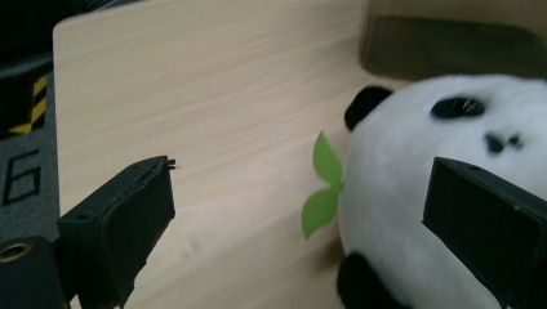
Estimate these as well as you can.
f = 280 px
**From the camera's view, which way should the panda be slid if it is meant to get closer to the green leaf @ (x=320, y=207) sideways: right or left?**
left

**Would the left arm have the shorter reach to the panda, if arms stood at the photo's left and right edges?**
no

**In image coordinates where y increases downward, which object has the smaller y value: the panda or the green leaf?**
the panda

